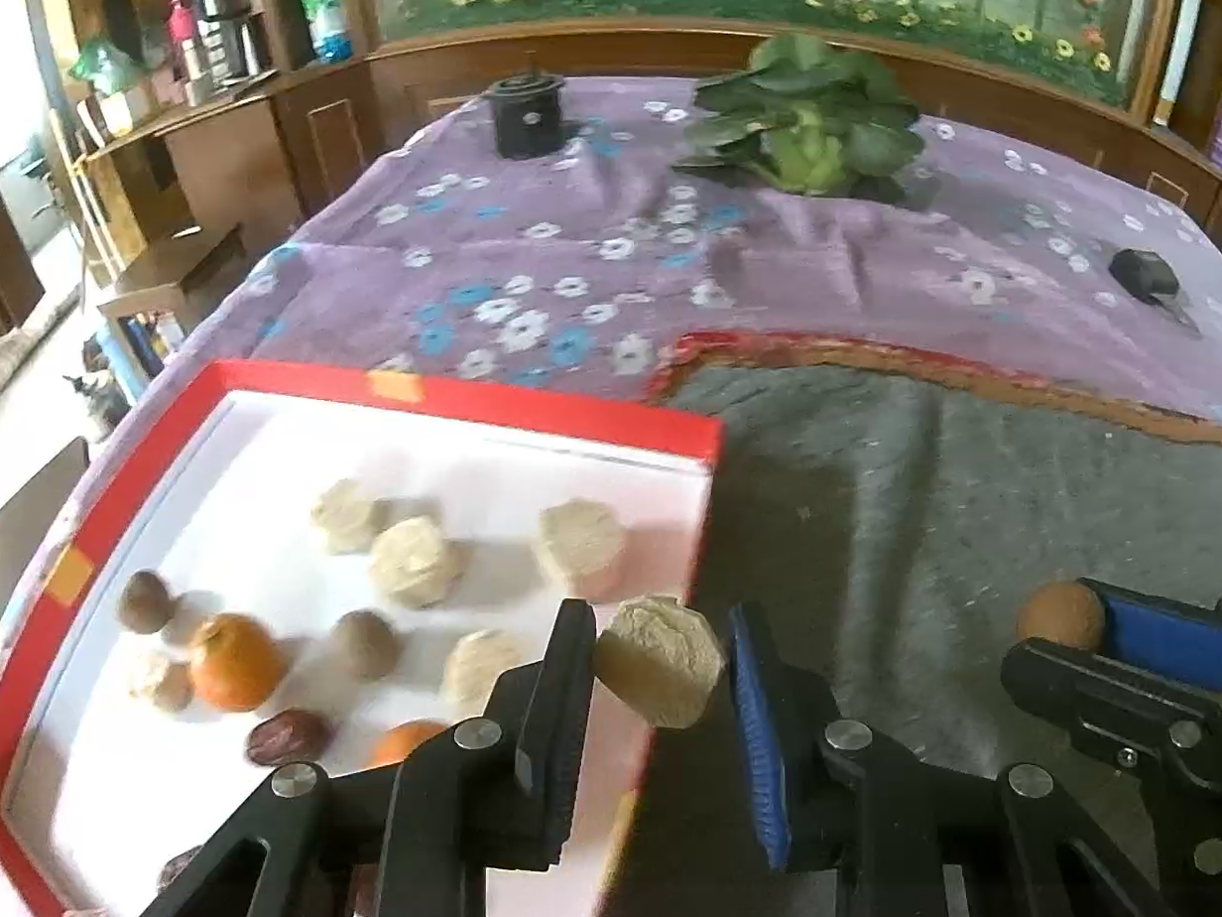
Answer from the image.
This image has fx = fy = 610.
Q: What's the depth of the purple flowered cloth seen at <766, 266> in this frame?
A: Depth: 32.8cm.
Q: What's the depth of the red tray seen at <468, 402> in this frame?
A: Depth: 22.9cm.
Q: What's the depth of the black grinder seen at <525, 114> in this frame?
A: Depth: 41.6cm.
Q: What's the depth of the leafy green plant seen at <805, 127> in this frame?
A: Depth: 34.7cm.
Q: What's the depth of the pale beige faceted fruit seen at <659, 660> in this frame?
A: Depth: 10.9cm.
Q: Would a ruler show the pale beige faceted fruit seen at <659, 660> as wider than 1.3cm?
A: yes
